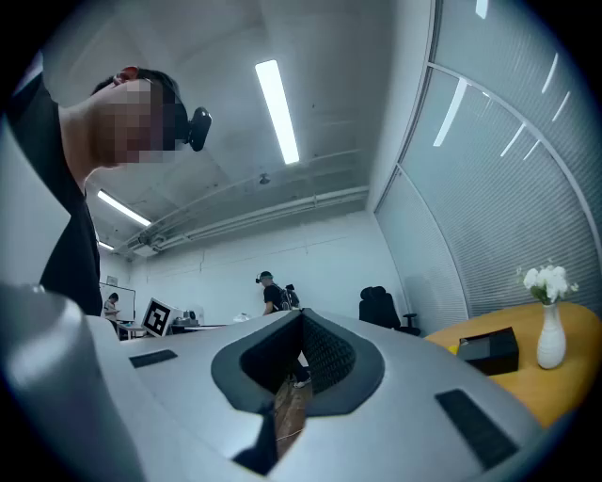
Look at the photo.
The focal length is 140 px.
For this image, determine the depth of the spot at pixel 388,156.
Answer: 57.1 in
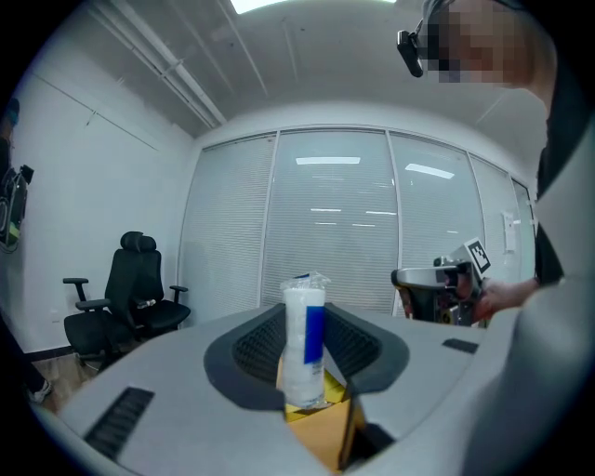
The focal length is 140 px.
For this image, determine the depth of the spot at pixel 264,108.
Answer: 52.1 in
